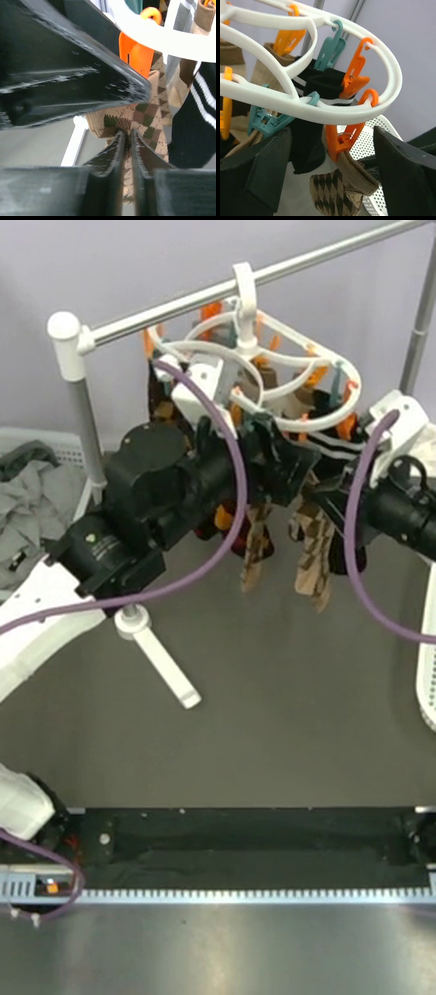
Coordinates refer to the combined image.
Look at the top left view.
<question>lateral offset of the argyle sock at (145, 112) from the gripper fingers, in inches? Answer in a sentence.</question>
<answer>The side-to-side move that centers the gripper on the argyle sock at (145, 112) is 0.6 in right.</answer>
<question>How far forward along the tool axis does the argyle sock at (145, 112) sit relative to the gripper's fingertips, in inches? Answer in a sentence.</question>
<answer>Only counting the approach direction, the argyle sock at (145, 112) is forward of the fingertip plane by 0.7 in.</answer>
